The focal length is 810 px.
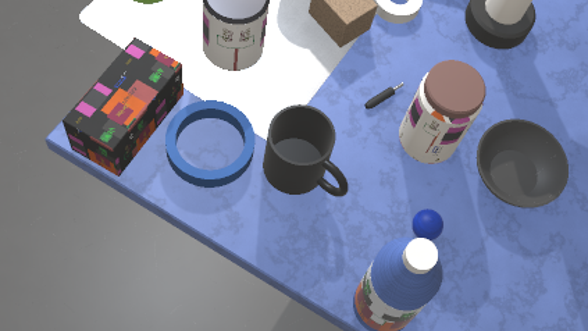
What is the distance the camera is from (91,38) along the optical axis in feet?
6.386

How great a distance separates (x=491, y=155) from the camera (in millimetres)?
966

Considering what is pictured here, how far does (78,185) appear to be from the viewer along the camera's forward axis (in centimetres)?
179.9

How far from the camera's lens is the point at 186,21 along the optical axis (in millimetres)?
1006

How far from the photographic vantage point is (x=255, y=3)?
895 mm

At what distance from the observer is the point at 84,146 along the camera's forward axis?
89.3 cm

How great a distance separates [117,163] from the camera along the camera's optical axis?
888 millimetres

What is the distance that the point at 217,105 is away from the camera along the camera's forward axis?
0.937 m

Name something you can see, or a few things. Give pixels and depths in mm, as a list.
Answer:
- bowl (521, 163): 969 mm
- box (125, 106): 873 mm
- bottle (398, 285): 751 mm

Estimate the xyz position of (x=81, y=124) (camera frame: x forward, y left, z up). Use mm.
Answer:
(860, 216, 43)

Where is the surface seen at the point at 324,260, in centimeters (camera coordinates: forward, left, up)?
(90.1, -3.4, -10.4)
